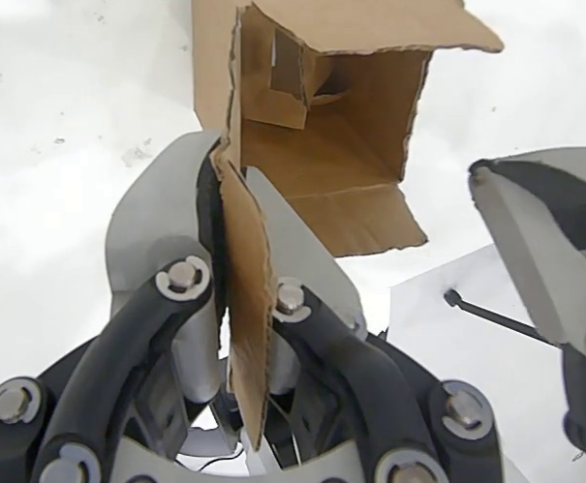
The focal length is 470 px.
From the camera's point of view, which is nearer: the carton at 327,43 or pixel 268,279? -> Pixel 268,279
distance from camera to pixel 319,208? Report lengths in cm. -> 19.4 cm
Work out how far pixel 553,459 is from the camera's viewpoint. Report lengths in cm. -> 354.5 cm
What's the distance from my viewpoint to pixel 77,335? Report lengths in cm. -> 29.8 cm
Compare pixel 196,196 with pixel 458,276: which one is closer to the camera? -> Pixel 196,196
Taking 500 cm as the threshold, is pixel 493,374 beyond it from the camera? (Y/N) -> N
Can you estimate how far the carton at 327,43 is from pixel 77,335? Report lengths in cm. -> 26.1 cm
